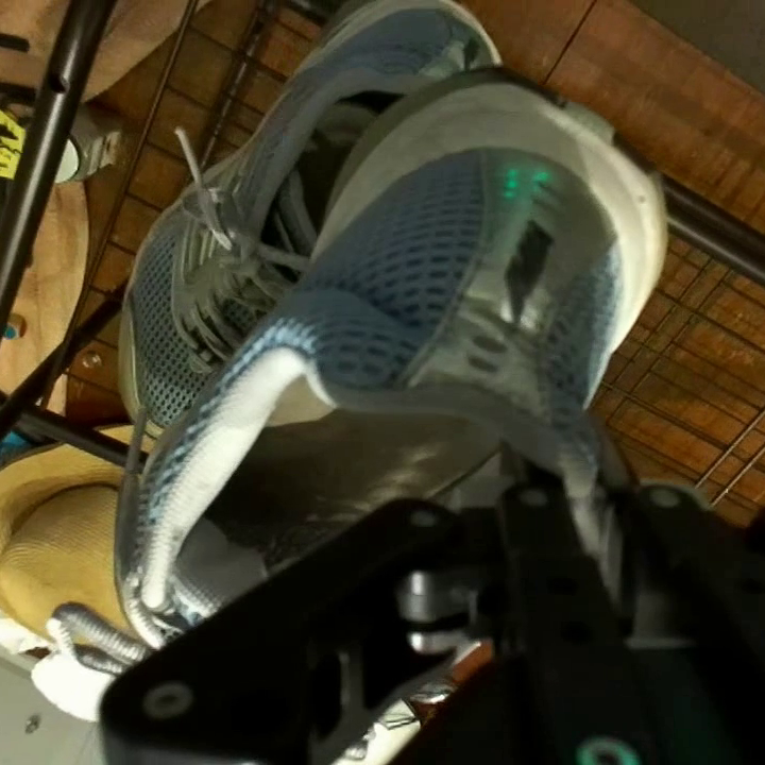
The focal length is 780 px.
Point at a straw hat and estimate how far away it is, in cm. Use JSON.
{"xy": [35, 543], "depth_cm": 79.2}
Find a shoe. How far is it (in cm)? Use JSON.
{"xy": [456, 317], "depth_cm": 13.7}
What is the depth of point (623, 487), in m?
0.135
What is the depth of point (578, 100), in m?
0.677
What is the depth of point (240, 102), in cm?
66.8
